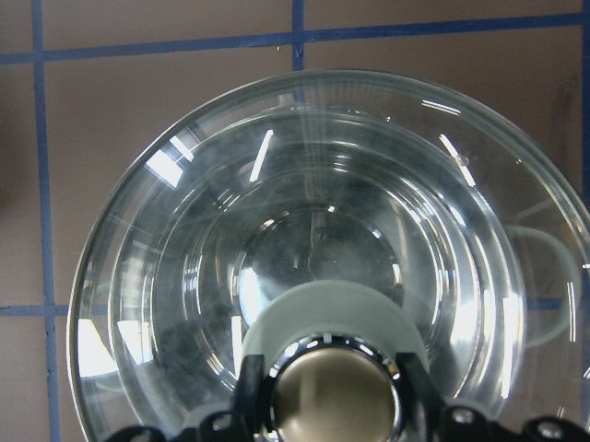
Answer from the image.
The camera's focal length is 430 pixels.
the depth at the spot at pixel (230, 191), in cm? about 26.7 cm
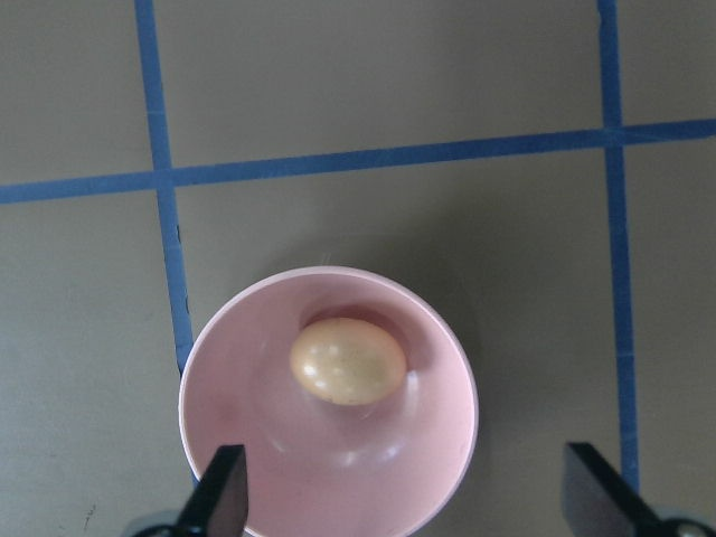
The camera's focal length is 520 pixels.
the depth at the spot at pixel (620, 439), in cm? about 28.7 cm
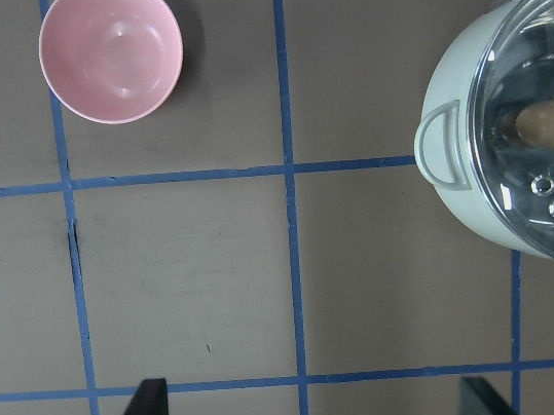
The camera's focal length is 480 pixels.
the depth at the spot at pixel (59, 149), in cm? about 50.8 cm
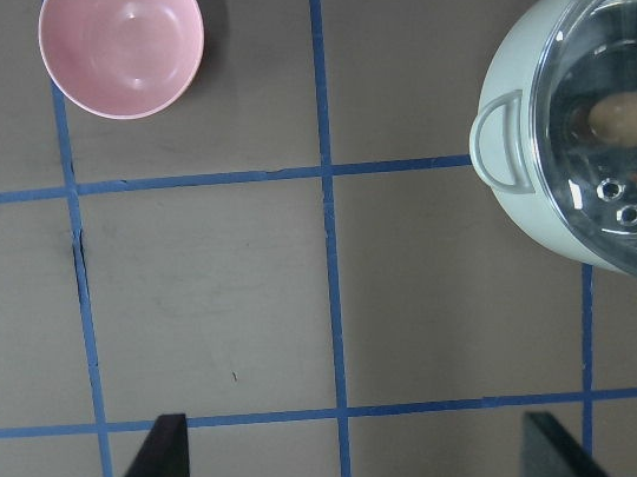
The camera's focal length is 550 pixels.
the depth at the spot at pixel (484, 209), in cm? about 51.1 cm
